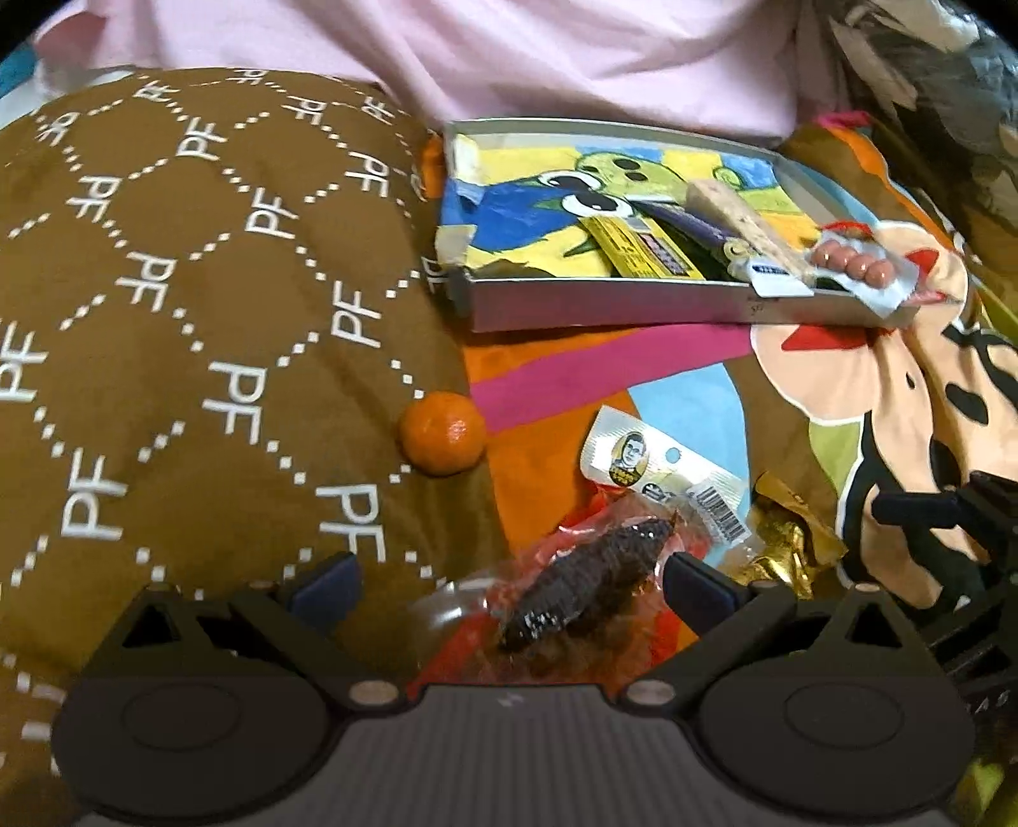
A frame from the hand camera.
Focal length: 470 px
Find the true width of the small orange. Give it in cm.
I'd estimate 3.8cm.
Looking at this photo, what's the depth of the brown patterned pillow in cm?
Close to 16.8cm.
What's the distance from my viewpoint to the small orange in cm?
19.5cm, roughly.
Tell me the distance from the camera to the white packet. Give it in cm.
Close to 20.8cm.
